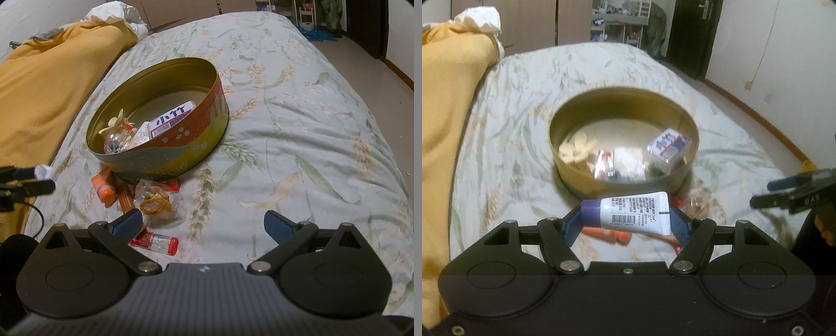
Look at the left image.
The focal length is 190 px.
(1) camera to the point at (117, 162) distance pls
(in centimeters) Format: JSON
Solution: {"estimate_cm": 25.1}
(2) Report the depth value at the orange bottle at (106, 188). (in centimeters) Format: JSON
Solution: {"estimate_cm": 28.8}
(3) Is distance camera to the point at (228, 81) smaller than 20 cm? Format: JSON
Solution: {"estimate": false}
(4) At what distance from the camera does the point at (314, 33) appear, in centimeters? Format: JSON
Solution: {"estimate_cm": 167.1}
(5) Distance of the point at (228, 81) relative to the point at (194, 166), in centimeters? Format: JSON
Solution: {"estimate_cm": 21.8}
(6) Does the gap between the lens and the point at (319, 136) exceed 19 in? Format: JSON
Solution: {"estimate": false}
